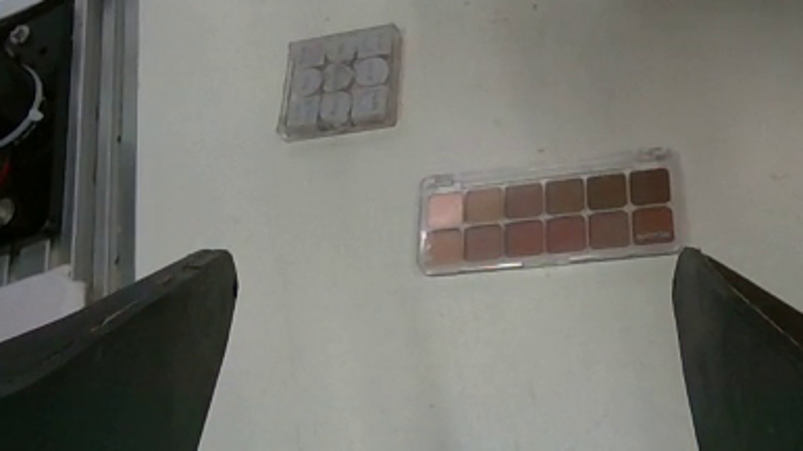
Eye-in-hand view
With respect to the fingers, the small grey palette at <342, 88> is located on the left.
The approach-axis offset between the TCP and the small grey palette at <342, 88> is 26.0 cm.
